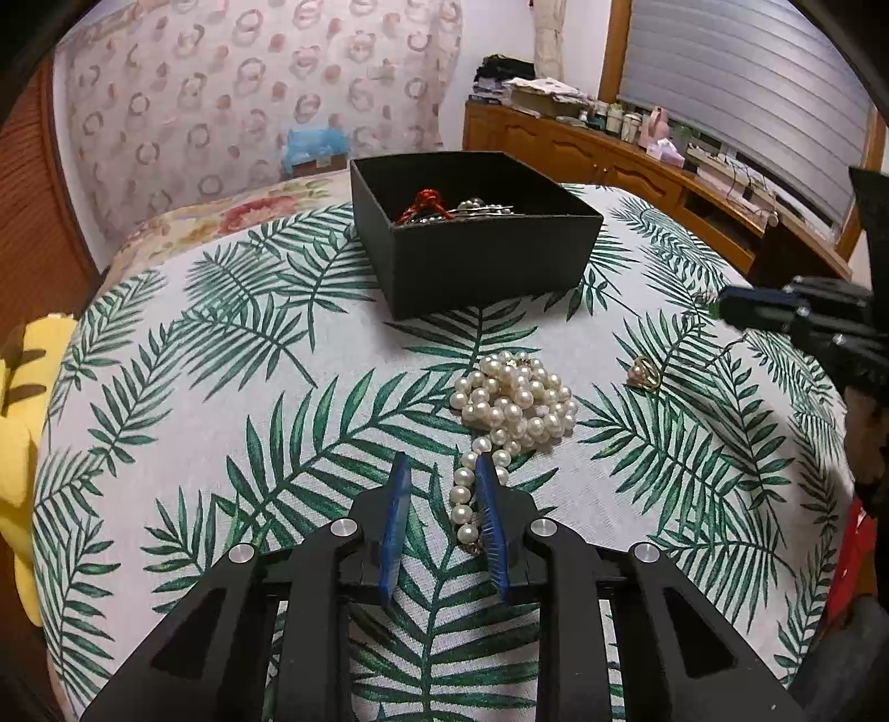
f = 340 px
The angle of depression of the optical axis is 49 degrees.
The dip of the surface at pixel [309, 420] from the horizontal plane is 0 degrees.
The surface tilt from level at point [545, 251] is 89 degrees.
